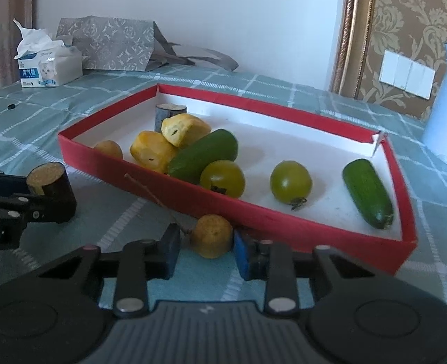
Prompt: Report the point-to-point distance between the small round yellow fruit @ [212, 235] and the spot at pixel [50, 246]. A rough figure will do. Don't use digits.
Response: One hundred sixteen millimetres

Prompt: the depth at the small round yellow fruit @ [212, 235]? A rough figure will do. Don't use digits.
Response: One hundred thirty-four millimetres

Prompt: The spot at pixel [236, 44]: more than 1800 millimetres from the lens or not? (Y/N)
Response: N

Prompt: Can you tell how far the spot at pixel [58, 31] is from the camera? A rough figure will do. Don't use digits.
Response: Four hundred seventy millimetres

